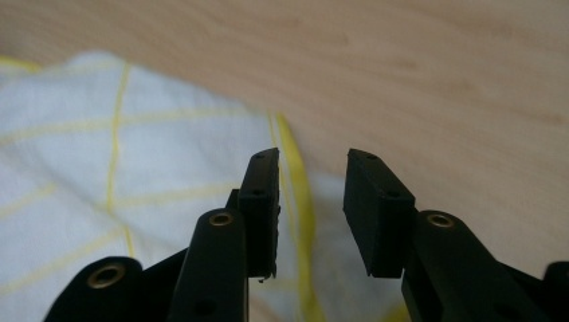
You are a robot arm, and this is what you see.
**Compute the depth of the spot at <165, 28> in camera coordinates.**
230 mm

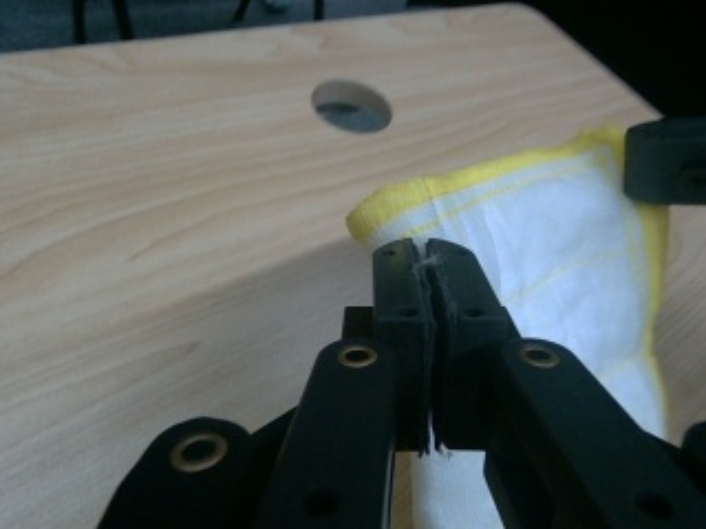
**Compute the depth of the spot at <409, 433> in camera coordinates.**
88 mm

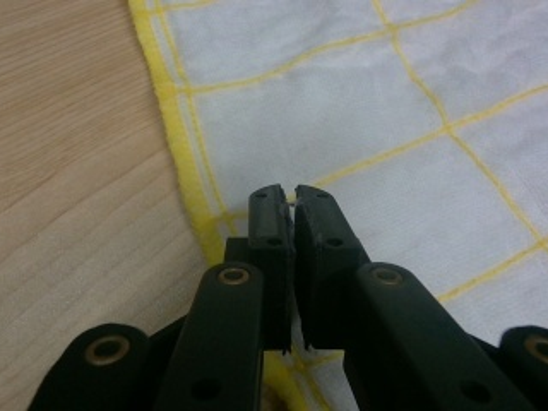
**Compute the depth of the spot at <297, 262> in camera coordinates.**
92 mm

